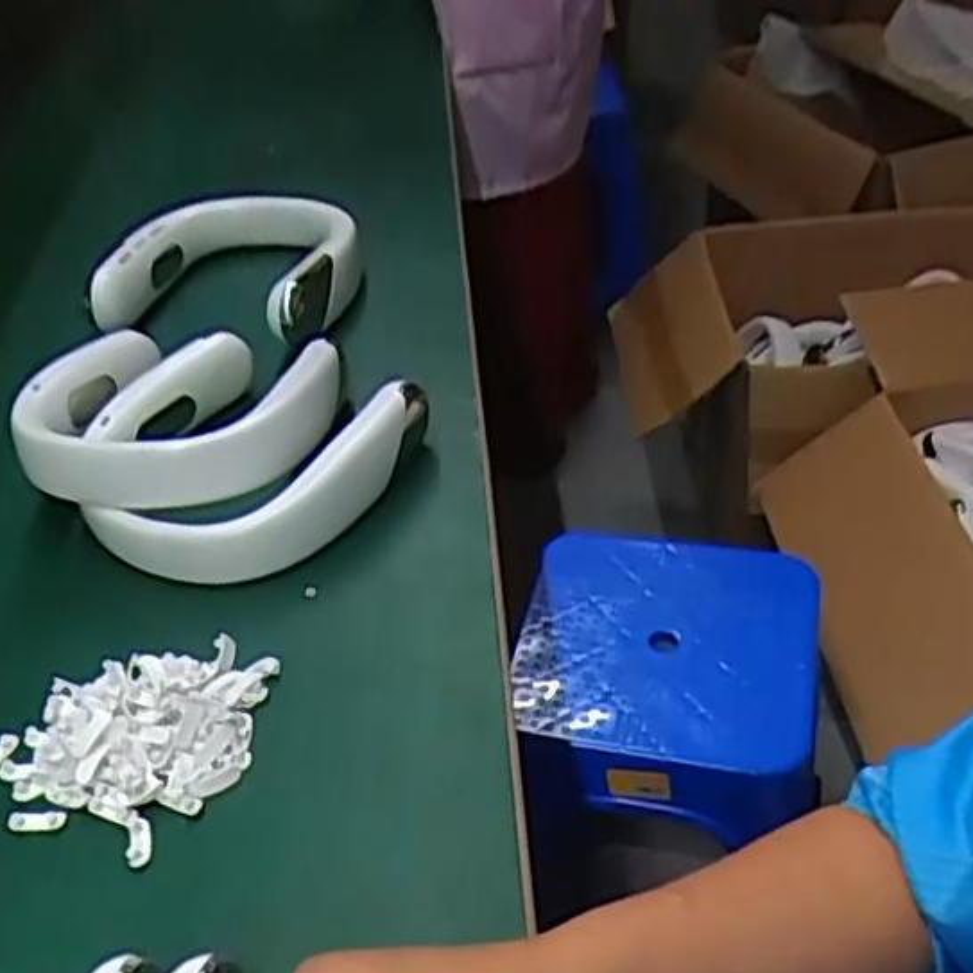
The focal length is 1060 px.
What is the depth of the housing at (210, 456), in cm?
68.3
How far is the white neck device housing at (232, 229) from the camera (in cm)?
83.9
